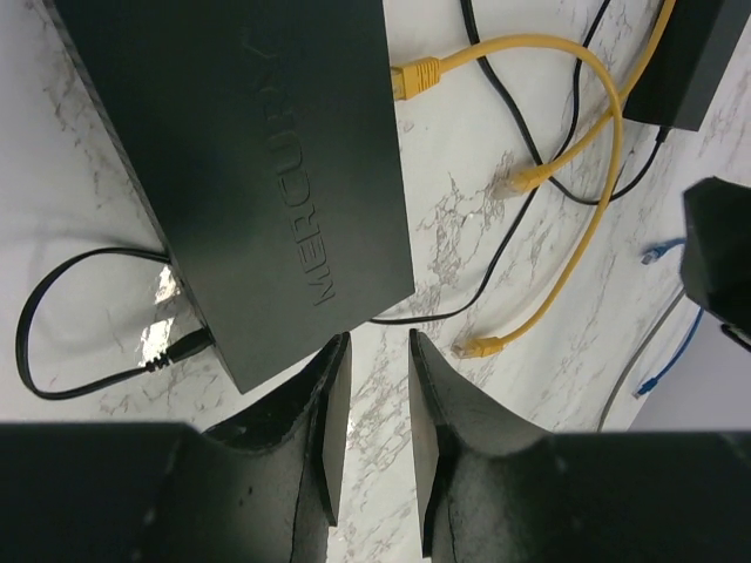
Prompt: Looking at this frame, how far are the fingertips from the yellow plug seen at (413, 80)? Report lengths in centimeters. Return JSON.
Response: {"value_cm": 11.6}

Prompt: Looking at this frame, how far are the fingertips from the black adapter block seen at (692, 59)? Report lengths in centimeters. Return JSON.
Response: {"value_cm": 31.3}

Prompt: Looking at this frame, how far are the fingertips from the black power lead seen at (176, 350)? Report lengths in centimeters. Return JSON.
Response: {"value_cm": 8.7}

